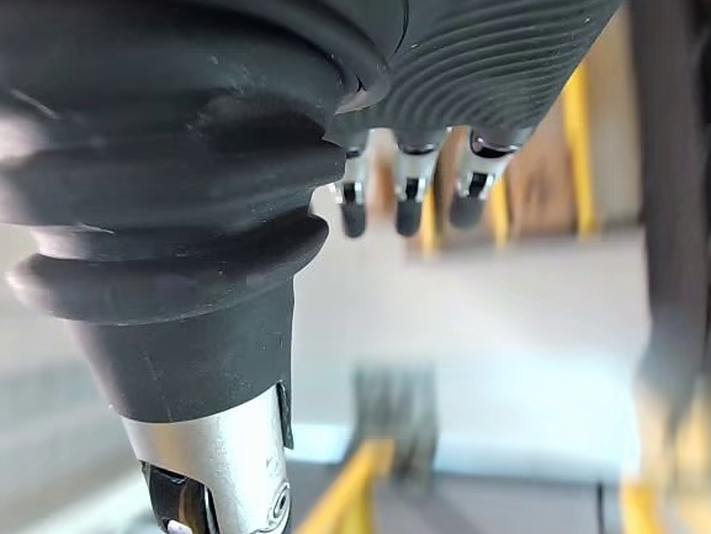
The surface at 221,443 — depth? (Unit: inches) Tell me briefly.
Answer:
About 3.1 inches.
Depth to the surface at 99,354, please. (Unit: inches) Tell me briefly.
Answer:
That's 2.7 inches.
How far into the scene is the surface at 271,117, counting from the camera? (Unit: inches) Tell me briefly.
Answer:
Roughly 2.2 inches.
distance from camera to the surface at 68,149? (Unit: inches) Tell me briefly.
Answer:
Somewhere near 1.9 inches.
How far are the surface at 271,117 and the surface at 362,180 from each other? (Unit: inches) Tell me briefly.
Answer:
Around 4.5 inches, point to point.
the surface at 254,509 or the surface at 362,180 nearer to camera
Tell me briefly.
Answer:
The surface at 254,509 sits closer.
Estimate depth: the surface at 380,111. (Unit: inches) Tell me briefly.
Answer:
Roughly 3.7 inches.
